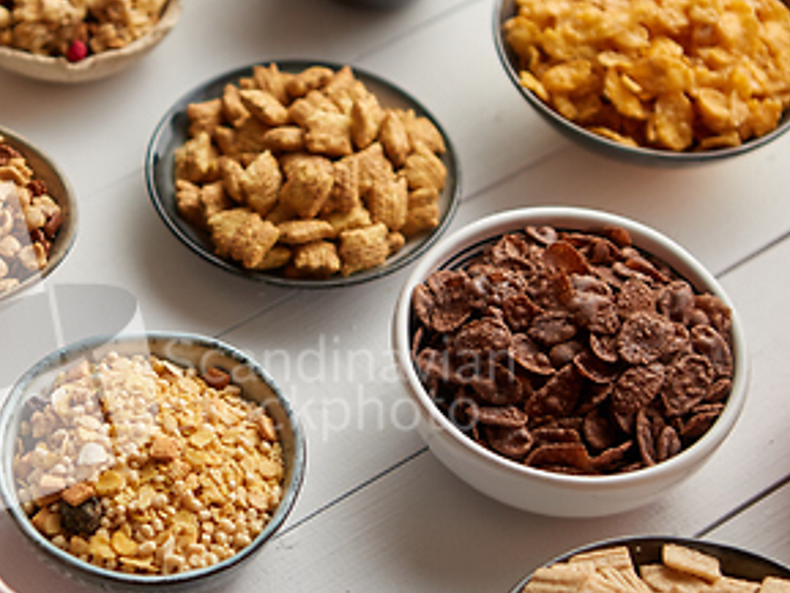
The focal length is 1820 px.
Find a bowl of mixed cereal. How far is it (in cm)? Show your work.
Location: (569, 359)
Opposite edges: (395, 315), (744, 403)
Span in the image = √((744 - 395)² + (403 - 315)²) = 360 px
Real span ≈ 15.3 cm
Depth = focal length · real span / span in the image = 1820 · 15.3 / 360 = 77.3 cm
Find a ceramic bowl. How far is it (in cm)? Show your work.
Location: (537, 479)
Opposite edges: (436, 247), (662, 493)
Span in the image = √((662 - 436)² + (493 - 247)²) = 334 px
Real span ≈ 13.8 cm
Depth = focal length · real span / span in the image = 1820 · 13.8 / 334 = 75.2 cm
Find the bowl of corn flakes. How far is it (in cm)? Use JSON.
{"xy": [660, 39], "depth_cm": 86.7}
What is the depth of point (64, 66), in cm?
88.5
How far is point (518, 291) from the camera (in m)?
0.789
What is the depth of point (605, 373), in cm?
76.8
